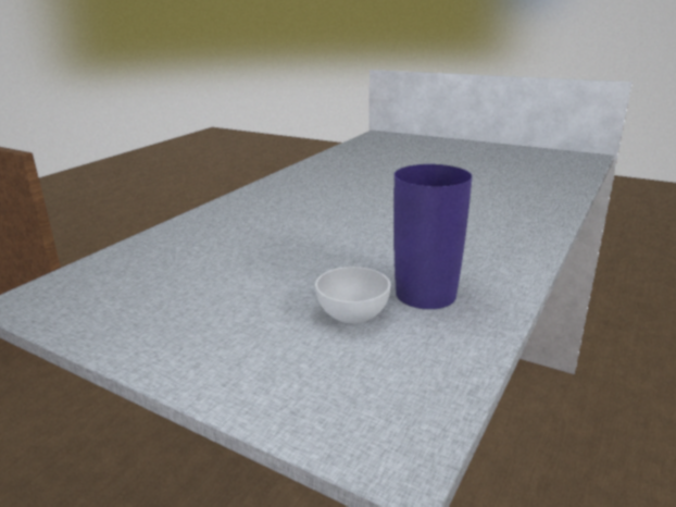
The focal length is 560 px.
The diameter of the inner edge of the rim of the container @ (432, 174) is 13.6 centimeters.
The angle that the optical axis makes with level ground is 25°.
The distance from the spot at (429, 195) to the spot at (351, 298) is 26.3 centimeters.
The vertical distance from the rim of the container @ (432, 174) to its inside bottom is 24.0 centimeters.
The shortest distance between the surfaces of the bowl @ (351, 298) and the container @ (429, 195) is 2.9 centimeters.
